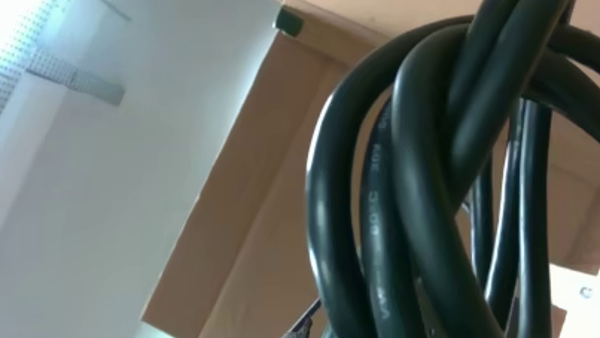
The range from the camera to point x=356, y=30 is 1.02 m.
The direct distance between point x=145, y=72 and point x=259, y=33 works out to 0.64 m.
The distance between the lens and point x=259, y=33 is 2.52 m.
